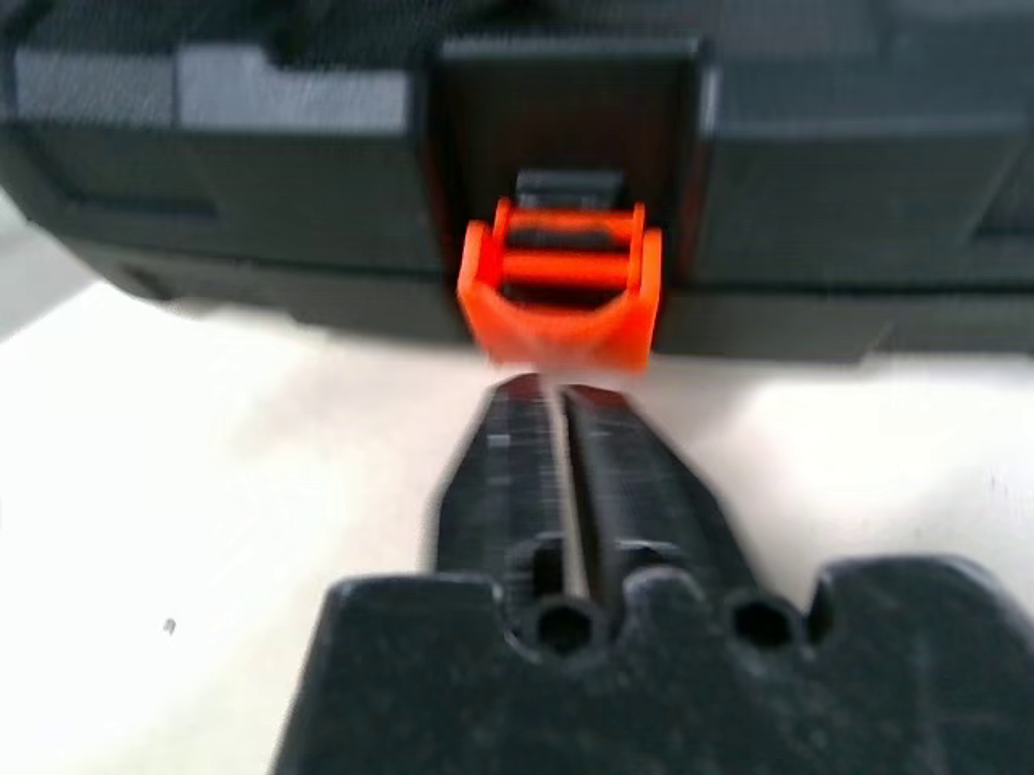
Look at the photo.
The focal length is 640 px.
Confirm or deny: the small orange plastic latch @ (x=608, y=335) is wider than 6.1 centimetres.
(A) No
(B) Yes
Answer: A
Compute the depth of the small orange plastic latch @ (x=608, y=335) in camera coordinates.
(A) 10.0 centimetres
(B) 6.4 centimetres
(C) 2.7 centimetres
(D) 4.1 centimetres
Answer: A
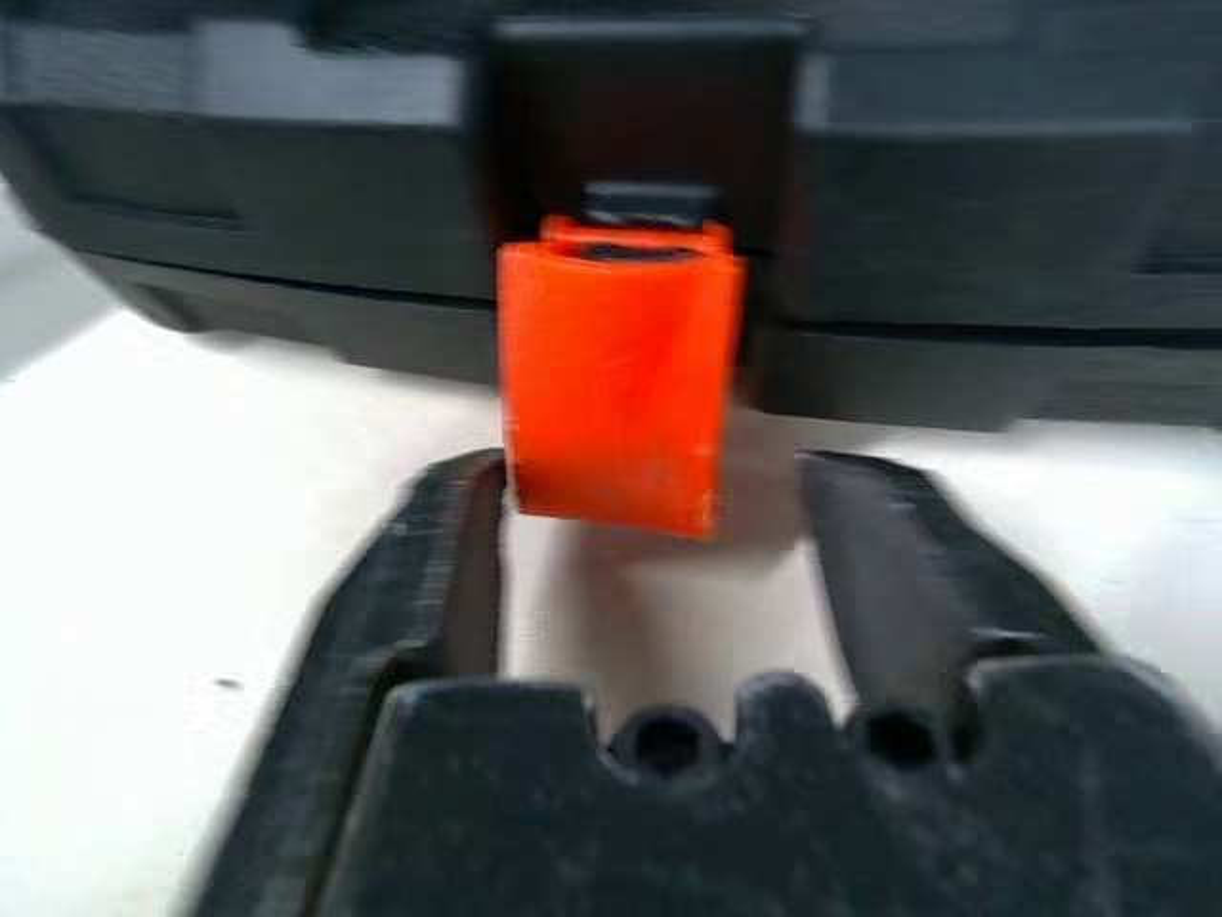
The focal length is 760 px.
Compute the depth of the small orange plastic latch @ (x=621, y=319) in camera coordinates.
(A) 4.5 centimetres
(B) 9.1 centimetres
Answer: B
